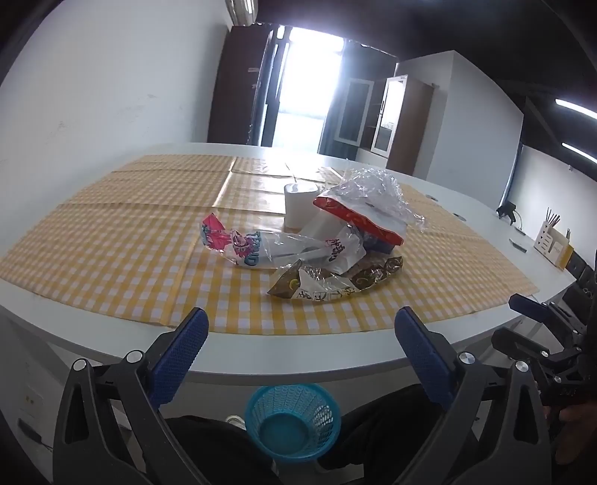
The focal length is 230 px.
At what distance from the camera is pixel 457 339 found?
0.215 m

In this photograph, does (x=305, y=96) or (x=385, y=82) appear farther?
(x=305, y=96)

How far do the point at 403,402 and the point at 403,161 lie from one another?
2689mm

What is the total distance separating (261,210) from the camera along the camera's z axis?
414 mm

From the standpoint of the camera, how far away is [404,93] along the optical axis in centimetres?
200.4

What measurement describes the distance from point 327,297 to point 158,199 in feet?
1.246

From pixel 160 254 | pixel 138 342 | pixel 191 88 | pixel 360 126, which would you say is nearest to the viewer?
pixel 138 342

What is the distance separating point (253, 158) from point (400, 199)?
665 millimetres

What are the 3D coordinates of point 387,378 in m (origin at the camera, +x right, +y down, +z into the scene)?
(0.402, 0.616, 0.892)

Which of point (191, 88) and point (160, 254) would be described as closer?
point (160, 254)

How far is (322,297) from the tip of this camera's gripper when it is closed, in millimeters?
115

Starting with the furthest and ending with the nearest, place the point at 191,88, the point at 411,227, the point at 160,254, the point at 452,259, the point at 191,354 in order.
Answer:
the point at 191,88 > the point at 411,227 > the point at 452,259 > the point at 160,254 > the point at 191,354

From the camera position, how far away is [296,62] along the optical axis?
272.6cm

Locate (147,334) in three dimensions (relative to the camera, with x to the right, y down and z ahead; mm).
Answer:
(-136, 77, 158)

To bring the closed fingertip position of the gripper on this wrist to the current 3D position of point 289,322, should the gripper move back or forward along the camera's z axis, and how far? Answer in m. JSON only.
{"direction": "forward", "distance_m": 0.079}

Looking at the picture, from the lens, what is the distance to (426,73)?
6.608 feet

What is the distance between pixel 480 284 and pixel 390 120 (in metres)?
2.751

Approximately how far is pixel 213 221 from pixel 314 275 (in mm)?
135

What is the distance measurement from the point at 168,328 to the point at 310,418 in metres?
0.743

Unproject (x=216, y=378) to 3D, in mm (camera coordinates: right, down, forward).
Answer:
(-67, 105, 152)

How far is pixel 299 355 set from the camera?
0.180m

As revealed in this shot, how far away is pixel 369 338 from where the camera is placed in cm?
20.7

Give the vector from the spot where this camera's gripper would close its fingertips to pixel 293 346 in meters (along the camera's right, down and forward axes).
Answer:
(-0.007, 0.052, 0.057)

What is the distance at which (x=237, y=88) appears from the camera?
6.285 ft

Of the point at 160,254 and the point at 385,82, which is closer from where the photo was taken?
the point at 160,254

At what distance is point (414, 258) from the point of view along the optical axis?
0.369 m

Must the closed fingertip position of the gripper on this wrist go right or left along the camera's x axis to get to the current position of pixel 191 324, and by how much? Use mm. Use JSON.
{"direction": "left", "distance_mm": 50}
